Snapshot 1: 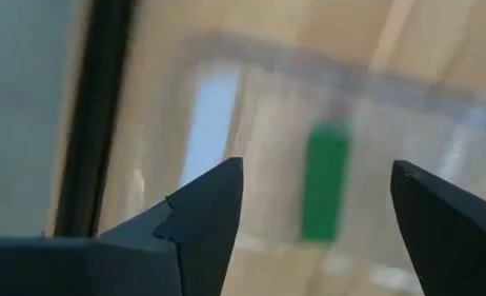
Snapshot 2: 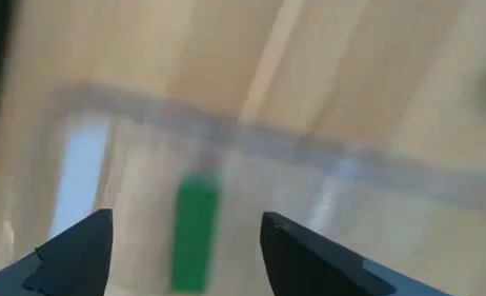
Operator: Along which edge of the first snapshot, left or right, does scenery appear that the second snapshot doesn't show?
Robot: Left.
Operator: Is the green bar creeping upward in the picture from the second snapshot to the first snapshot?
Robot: Yes.
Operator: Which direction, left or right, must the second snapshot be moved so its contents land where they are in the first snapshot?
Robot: Right.
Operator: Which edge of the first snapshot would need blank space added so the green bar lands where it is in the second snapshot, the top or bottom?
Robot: Top.
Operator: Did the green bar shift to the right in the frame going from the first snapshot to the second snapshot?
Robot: No.
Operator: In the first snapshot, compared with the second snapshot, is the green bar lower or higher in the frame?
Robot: Higher.
